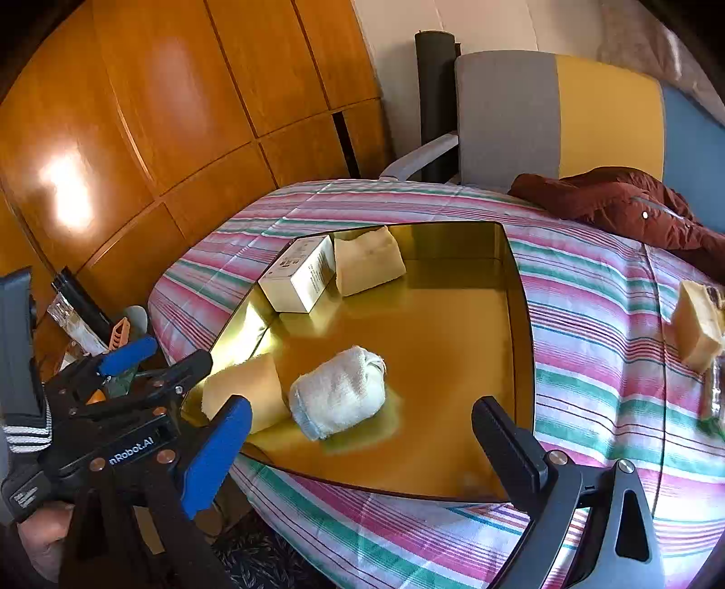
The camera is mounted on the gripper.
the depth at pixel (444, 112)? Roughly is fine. 82 cm
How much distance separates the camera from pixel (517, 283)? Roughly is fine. 20 cm
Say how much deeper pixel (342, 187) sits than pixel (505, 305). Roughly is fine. 34 cm
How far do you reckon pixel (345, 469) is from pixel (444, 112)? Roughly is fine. 115 cm
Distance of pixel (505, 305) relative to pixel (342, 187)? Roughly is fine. 48 cm
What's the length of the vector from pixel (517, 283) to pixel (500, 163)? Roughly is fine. 82 cm
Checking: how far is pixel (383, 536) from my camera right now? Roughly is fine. 15 cm
